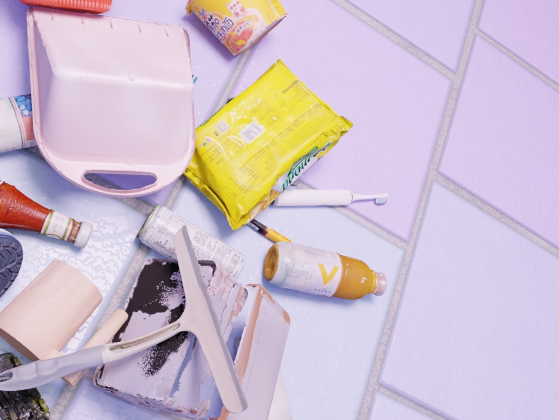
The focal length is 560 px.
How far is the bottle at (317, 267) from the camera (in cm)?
84.5
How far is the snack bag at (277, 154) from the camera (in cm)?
82.4
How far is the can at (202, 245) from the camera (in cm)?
78.0
